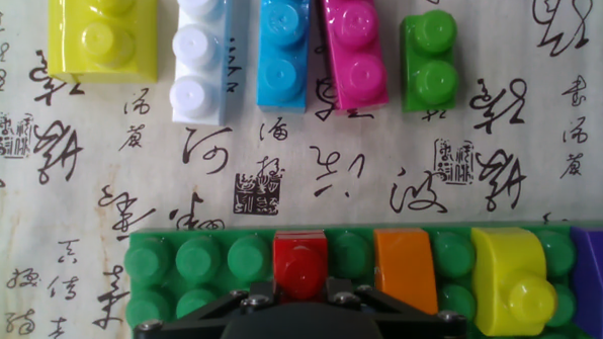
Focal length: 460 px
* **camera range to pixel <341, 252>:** 283mm
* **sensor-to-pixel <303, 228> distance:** 316mm
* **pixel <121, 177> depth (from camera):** 317mm
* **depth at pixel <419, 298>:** 265mm
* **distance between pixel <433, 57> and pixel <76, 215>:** 261mm
